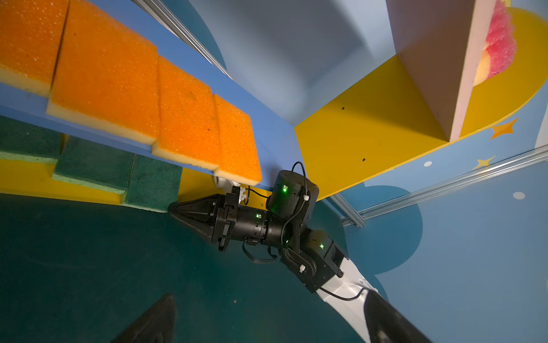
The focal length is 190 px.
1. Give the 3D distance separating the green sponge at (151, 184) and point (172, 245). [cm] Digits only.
9.6
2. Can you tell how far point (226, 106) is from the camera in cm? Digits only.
27.5
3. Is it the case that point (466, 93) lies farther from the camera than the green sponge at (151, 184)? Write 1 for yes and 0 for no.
0
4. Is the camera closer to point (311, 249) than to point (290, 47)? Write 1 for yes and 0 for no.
1
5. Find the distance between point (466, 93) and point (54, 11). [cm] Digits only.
38.6
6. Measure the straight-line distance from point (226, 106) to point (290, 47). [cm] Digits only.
28.4
